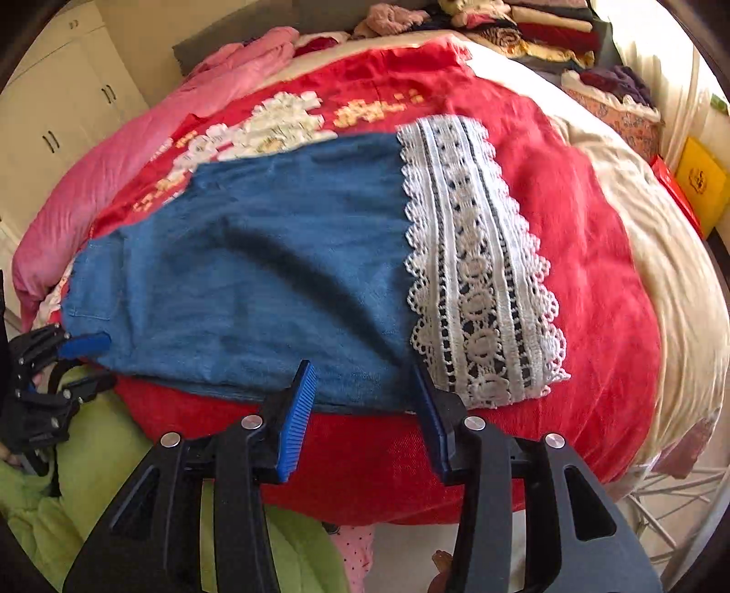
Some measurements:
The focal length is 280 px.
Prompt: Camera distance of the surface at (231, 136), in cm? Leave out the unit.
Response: 35.5

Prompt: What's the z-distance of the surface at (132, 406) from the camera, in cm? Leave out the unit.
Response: 18.1

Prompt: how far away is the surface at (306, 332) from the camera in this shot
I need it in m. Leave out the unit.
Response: 0.146

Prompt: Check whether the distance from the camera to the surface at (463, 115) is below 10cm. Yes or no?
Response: no

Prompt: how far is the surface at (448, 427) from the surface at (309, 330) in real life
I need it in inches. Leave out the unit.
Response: 3.6

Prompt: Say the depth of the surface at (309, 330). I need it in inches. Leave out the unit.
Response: 5.7

